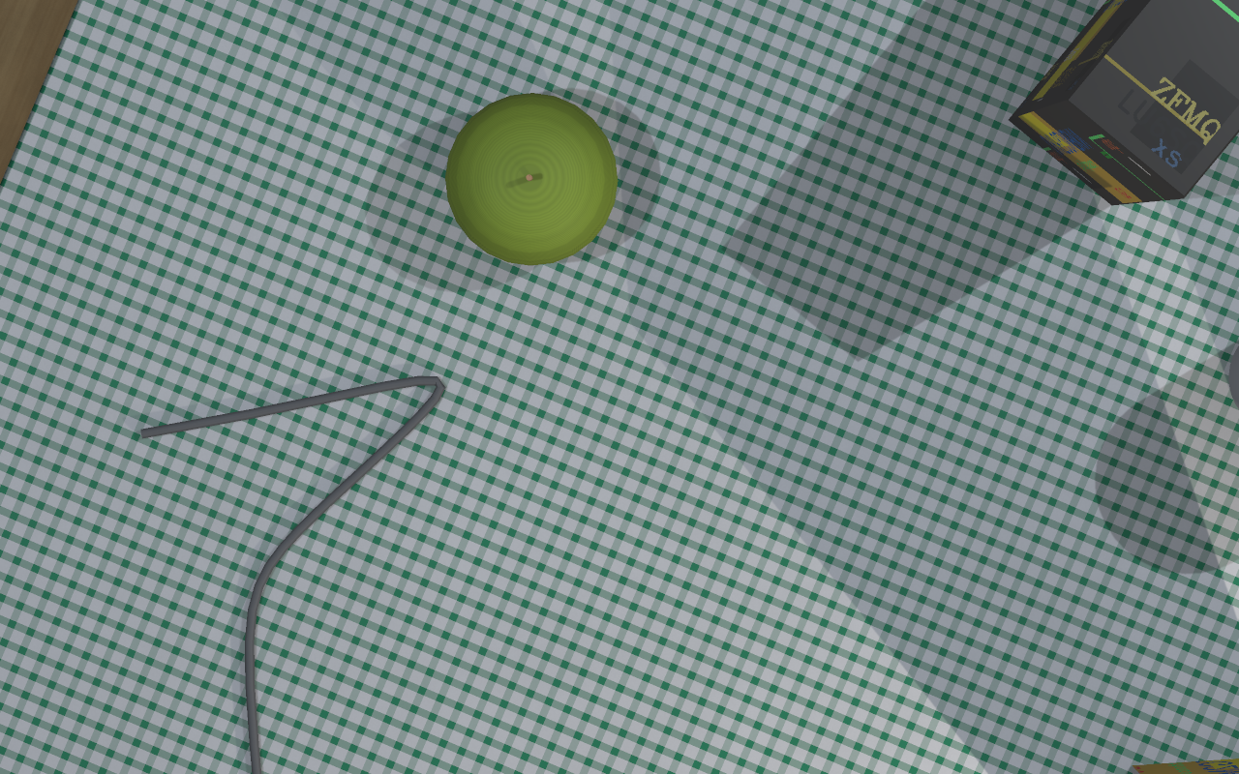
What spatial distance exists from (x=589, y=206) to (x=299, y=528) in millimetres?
195

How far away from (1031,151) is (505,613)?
303mm

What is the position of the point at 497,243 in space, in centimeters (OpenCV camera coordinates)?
(-5.1, -6.0, 152.3)

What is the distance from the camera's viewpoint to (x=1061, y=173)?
1.574 m

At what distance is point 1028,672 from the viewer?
158.3 centimetres

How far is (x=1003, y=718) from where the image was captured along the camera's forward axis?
1583 millimetres

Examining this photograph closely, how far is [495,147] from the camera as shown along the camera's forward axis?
151.1cm

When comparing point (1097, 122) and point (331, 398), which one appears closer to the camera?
point (1097, 122)

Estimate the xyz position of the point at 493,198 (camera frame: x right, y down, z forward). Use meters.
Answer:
(-0.052, -0.078, 1.511)

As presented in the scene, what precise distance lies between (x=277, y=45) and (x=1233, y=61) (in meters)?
0.431

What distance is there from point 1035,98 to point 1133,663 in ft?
0.831

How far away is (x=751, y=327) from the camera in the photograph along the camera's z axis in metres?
1.577

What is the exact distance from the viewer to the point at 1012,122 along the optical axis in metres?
1.567

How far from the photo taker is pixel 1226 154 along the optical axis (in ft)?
5.164

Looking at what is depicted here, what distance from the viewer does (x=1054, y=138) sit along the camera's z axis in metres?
1.508

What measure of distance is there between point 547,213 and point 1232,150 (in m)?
0.303

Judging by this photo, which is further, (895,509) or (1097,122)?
(895,509)

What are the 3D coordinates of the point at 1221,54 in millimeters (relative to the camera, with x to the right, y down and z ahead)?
(226, -125, 1368)

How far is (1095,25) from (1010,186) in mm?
90

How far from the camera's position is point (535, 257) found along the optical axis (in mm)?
1528
